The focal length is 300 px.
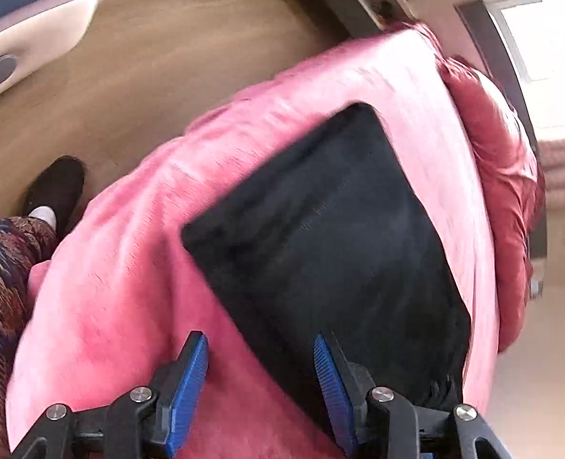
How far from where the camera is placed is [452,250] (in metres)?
0.419

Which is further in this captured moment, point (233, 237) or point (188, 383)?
point (233, 237)

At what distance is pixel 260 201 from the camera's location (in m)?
0.153

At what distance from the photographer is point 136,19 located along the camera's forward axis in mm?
577

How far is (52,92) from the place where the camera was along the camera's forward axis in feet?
1.408

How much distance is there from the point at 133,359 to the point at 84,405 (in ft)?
0.102

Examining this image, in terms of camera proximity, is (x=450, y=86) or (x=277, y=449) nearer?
(x=277, y=449)

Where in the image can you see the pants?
(339,250)

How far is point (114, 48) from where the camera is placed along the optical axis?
53.5 centimetres

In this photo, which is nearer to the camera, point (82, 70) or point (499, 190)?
point (82, 70)

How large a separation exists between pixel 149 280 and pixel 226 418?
0.076 meters

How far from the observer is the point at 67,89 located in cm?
45.4

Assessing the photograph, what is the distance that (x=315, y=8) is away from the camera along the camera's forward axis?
4.111ft

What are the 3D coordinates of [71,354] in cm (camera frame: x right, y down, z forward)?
(-8.8, 5.1, 9.1)

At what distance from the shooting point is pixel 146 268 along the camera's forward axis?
12.4 cm

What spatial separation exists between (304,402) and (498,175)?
1223 mm

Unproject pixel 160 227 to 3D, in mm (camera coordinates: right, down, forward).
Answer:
(-59, -2, 135)

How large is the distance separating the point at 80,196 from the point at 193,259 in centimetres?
46.7
